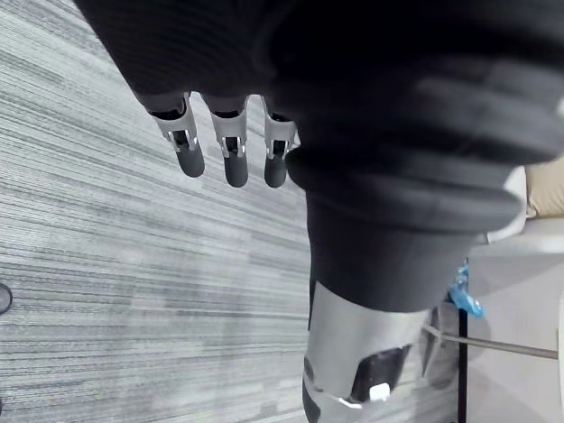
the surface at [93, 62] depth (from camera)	555 mm
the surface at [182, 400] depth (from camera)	605 mm
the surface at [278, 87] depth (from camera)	63 mm
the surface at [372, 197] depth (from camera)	56 mm
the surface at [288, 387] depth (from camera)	797 mm
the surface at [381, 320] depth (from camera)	66 mm
